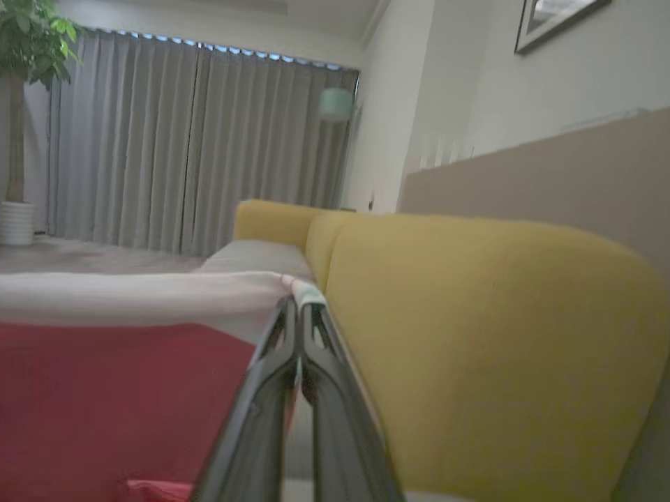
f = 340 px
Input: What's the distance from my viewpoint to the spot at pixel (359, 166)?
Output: 289.8 cm.
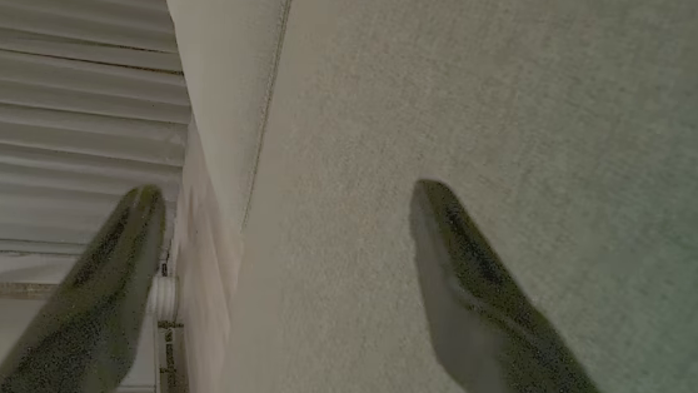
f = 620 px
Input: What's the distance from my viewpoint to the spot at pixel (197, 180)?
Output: 334.2 cm.
